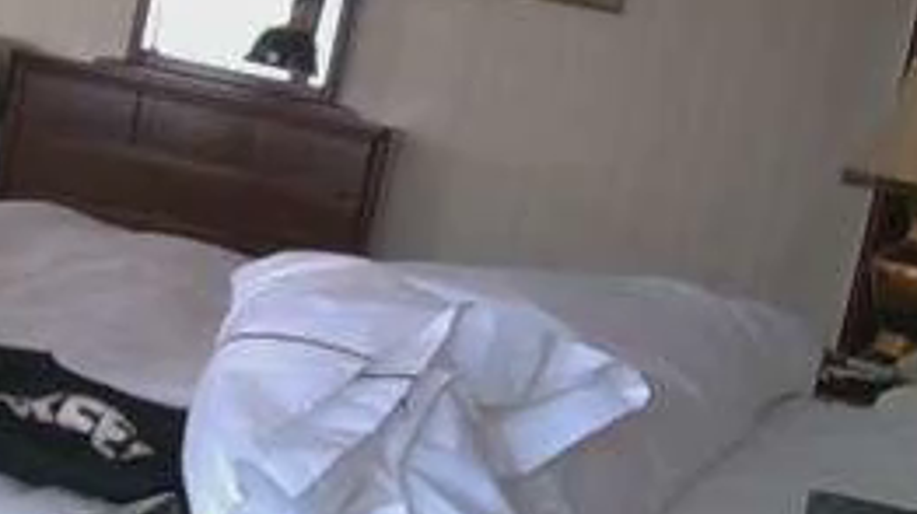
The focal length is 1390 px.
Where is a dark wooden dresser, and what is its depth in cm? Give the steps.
Location: (110, 138)
Opposite edges: (5, 121), (379, 196)
Size in pixels = √((379 - 5)² + (196 - 121)²) = 381 px
Physical size ≈ 109.7 cm
Distance from the camera = focal length × physical size / size in pixels = 1390 × 109.7 / 381 = 400.2 cm
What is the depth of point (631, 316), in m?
1.67
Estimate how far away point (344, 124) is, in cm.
392.5
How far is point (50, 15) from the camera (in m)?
4.37
